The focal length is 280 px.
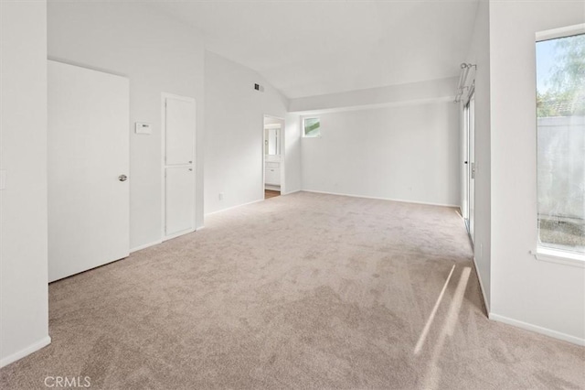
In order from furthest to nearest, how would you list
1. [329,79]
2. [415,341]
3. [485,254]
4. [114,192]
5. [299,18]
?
[329,79]
[299,18]
[114,192]
[485,254]
[415,341]

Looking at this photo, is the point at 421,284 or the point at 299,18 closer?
the point at 421,284

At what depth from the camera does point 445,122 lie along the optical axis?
6.42 m

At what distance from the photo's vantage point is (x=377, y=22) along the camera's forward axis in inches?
166

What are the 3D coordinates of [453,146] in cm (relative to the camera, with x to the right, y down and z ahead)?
(366, -109, 636)

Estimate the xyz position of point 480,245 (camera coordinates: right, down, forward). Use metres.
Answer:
(1.84, 0.50, 2.76)

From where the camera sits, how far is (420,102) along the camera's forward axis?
649 cm

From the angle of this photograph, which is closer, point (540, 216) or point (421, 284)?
point (540, 216)

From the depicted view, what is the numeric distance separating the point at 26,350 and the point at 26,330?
0.12 metres

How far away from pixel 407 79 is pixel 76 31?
570 cm

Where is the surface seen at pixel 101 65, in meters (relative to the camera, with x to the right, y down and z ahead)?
(-2.09, -1.42, 3.07)

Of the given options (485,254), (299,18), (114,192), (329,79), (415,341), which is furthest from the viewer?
(329,79)

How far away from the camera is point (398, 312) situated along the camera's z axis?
2188 mm

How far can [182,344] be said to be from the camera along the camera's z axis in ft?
5.95

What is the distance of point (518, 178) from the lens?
1922mm

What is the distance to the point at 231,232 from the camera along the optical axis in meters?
4.43

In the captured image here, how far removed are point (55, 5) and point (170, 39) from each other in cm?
137

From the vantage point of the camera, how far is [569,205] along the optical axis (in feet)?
5.99

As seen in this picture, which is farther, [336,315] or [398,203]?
[398,203]

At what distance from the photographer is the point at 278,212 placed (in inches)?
229

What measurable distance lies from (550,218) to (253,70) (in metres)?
5.97

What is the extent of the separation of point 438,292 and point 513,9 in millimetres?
2206

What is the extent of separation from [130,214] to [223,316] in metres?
2.12
